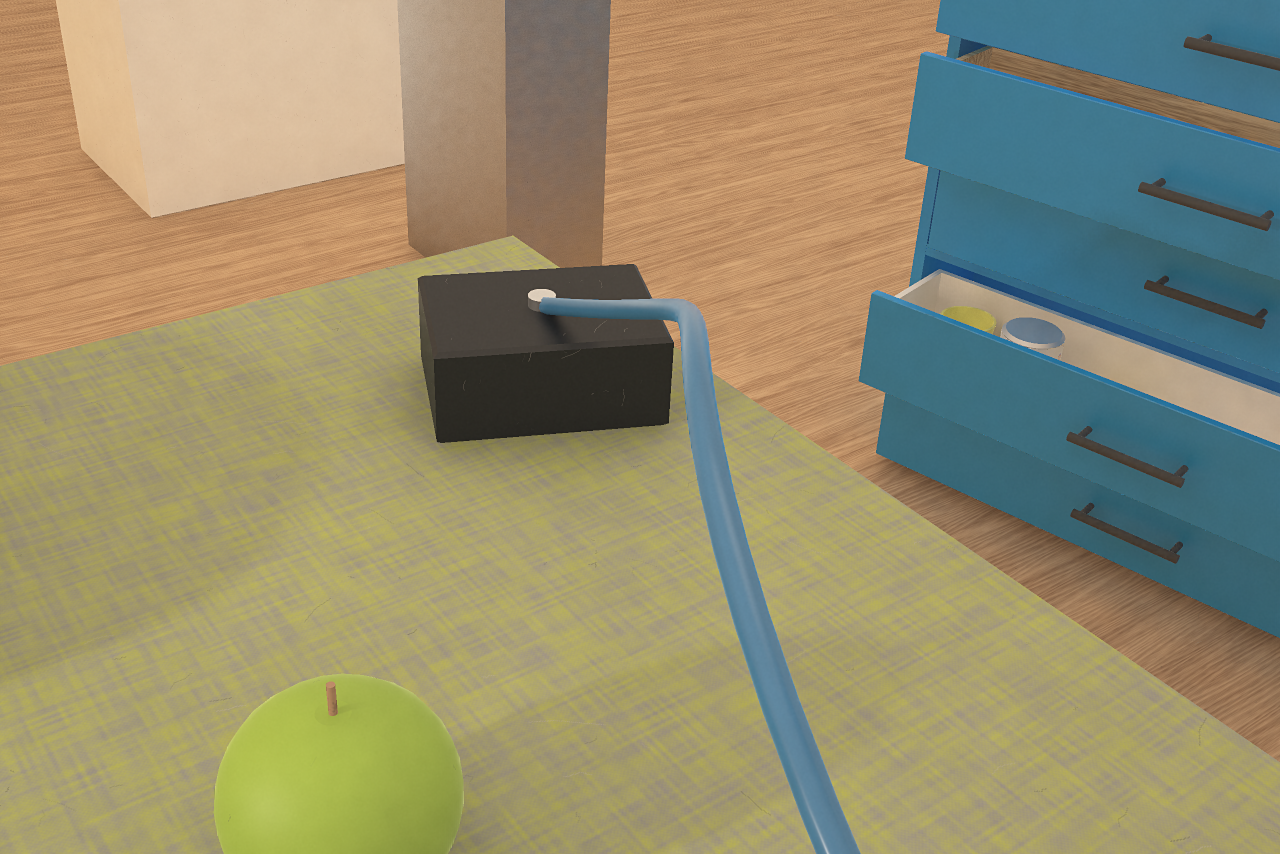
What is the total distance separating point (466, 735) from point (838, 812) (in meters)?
0.226

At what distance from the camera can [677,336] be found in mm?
2207

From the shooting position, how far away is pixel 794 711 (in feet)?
0.903

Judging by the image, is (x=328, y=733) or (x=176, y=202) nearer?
(x=328, y=733)

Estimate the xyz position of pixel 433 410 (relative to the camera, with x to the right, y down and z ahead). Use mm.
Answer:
(-89, -7, 616)

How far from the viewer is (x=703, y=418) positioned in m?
0.333

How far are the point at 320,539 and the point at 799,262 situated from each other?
77.35 inches

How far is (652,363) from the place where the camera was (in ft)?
2.012

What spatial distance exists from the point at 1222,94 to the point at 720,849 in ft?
4.011

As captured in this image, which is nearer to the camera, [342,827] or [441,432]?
[342,827]

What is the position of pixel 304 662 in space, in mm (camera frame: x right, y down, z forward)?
(-116, 81, 494)

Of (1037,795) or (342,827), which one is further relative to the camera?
(1037,795)

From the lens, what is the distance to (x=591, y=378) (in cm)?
61.1

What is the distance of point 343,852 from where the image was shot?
0.369 meters

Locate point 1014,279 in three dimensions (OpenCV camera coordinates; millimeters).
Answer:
(459, -181, 1748)

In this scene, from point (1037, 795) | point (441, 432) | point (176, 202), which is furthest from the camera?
point (176, 202)

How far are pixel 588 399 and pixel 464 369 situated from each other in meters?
0.056

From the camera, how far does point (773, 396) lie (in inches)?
81.37

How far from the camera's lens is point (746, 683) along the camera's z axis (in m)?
0.495

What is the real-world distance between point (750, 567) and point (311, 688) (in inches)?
6.16

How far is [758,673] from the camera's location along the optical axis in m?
0.281

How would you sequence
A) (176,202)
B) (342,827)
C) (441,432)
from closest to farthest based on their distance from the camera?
(342,827), (441,432), (176,202)

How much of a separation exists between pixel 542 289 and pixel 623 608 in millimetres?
170
